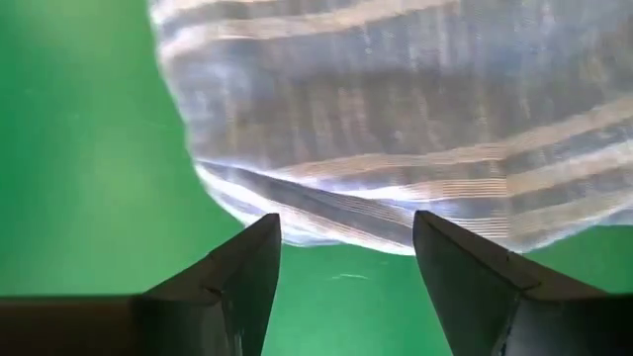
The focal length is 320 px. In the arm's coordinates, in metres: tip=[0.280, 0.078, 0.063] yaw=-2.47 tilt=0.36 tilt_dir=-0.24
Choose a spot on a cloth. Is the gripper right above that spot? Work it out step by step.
Cloth: pixel (377, 109)
Going straight down, the gripper lands at: (363, 206)
Error right in the picture ≈ 0.006 m
Error up in the picture ≈ 0.049 m
Picture right, in the arm's axes = (cos(yaw), sin(yaw)) = (cos(-2.47), sin(-2.47)) = (-0.783, -0.622)
Picture up, in the arm's axes = (-sin(yaw), cos(yaw)) = (0.622, -0.783)
Move = error right * picture right + error up * picture up = 0.006 * (-0.783, -0.622) + 0.049 * (0.622, -0.783) = (0.026, -0.042) m
Goal = tip + move = (0.280, 0.078) + (0.026, -0.042) = (0.306, 0.036) m
Distance to move = sqrt(0.026^2 + (-0.042)^2) = 0.049 m
Lined up (within 0.02 m)? 0.049 >= 0.02, so no
